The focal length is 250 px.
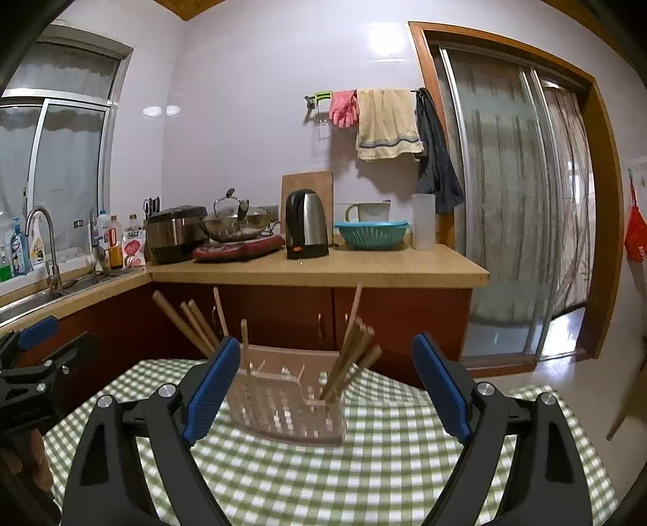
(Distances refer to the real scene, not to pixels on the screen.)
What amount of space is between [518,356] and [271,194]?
6.063 feet

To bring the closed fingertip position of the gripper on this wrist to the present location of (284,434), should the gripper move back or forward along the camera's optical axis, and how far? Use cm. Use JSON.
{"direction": "forward", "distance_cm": 18.8}

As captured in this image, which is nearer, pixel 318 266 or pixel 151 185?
pixel 318 266

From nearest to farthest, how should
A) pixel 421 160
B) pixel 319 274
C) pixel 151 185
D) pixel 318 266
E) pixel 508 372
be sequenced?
pixel 319 274
pixel 318 266
pixel 421 160
pixel 508 372
pixel 151 185

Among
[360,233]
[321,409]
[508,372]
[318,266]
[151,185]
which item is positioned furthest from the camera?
[151,185]

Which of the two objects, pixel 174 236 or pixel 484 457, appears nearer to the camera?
pixel 484 457

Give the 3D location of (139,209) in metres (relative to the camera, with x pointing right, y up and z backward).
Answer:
(-1.195, 0.410, -1.233)

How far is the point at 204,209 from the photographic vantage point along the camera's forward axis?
109.7 cm

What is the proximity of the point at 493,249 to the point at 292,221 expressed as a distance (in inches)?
47.66

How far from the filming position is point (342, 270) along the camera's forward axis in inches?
25.27

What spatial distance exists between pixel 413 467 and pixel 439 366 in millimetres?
299

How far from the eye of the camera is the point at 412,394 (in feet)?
1.70

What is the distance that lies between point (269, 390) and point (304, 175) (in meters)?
1.05

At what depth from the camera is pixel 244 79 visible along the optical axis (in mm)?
1098

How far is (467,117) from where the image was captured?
1.10 metres

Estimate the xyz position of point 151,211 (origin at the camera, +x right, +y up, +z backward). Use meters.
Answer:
(-0.897, 0.319, -1.028)

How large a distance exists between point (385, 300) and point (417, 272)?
11.0 cm

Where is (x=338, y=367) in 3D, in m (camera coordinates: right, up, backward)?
(0.014, -0.100, -0.251)

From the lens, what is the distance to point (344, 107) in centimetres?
92.0

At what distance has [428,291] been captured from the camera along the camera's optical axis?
59.3 centimetres

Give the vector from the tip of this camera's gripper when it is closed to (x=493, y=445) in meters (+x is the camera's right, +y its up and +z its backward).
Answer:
(0.048, -0.014, 0.083)

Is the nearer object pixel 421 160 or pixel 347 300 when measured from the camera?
pixel 347 300

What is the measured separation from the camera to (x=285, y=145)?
1148 millimetres

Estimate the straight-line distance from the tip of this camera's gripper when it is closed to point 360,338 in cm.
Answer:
10.0

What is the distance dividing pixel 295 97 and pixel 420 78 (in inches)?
26.20

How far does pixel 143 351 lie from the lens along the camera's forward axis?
2.454 feet

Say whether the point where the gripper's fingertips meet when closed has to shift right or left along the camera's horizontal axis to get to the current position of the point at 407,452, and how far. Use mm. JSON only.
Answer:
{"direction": "right", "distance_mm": 122}
